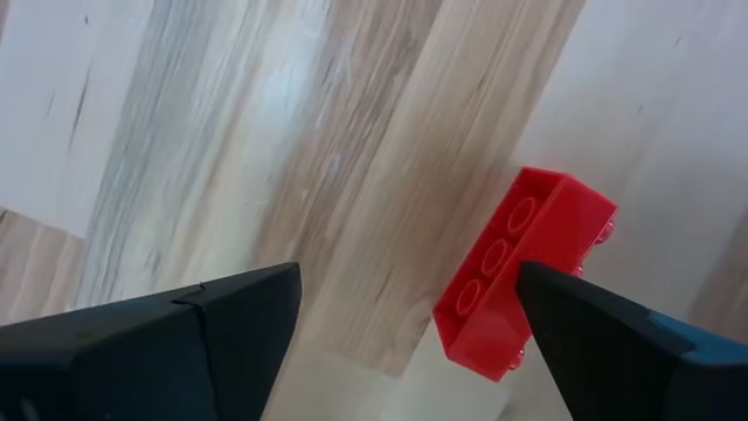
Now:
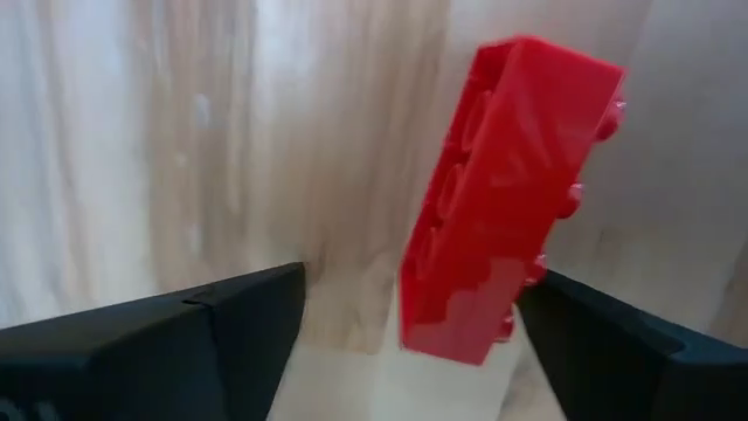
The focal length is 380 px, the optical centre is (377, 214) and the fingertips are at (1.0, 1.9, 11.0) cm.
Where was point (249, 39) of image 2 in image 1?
[384, 128]
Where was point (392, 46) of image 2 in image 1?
[474, 157]
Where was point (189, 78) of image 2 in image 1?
[334, 140]
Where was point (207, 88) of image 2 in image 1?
[344, 149]
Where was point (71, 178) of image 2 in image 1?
[211, 187]
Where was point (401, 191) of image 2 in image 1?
[455, 252]
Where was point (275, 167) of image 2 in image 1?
[370, 214]
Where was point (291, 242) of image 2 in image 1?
[363, 271]
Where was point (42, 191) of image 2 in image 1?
[184, 189]
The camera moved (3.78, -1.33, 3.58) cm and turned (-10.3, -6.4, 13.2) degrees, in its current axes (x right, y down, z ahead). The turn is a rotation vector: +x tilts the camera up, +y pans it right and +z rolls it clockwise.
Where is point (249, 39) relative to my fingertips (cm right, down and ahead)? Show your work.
Same point in image 1: (384, 128)
Lens distortion: small
Without the rotation = (384, 128) rotated by (10.3, 6.4, -13.2) degrees = (399, 48)
Shift in x = 399 - 249 = 150 px
Pixels from centre = 399 - 377 = 22 px
Depth = (focal length × move right - pixels from centre × move ahead) / shift = (380 × 3.78 - 22 × 3.58) / 150 = (1436.4 - 78.76) / 150 = 1357.64 / 150 = 9.1 cm
Right of the camera = (x - centre x) × depth / focal length = (249 - 377) × 9.1 / 380 = -3.1 cm
Down from the camera = (y - centre y) × depth / focal length = (39 - 214) × 9.1 / 380 = -4.2 cm
Offset = (right, down, depth) - fingertips = (-3.1, -4.2, 9.1) - (1.0, 1.9, 11.0) = (-4.1, -6.1, -1.9) cm
Would the fingertips close on that exact spot? no
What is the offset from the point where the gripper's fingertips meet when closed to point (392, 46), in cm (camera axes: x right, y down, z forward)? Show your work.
Same point in image 1: (474, 157)
Lens distortion: small
Without the rotation = (474, 157) rotated by (10.3, 6.4, -13.2) degrees = (501, 53)
Shift in x = 501 - 392 = 109 px
Pixels from centre = 501 - 377 = 124 px
Depth = (focal length × move right - pixels from centre × move ahead) / shift = (380 × 3.78 - 124 × 3.58) / 109 = (1436.4 - 443.92) / 109 = 992.48 / 109 = 9.1 cm
Right of the camera = (x - centre x) × depth / focal length = (392 - 377) × 9.1 / 380 = 0.4 cm
Down from the camera = (y - centre y) × depth / focal length = (46 - 214) × 9.1 / 380 = -4.0 cm
Offset = (right, down, depth) - fingertips = (0.4, -4.0, 9.1) - (1.0, 1.9, 11.0) = (-0.6, -5.9, -1.9) cm
Would the fingertips close on that exact spot? no
